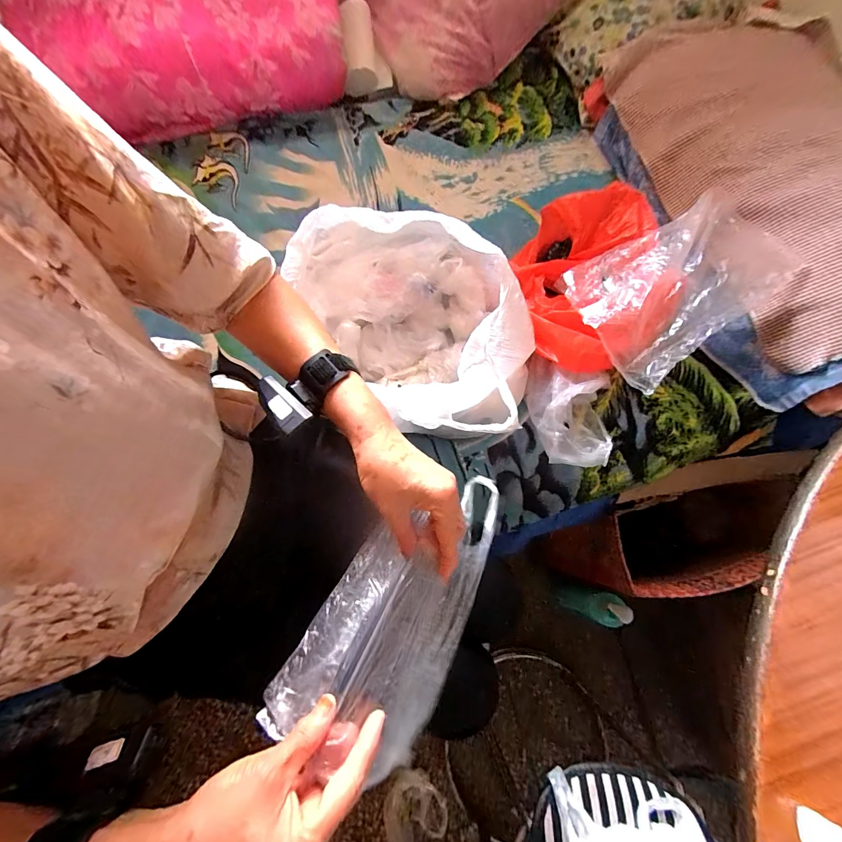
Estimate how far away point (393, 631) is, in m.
0.322
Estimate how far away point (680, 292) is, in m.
0.505
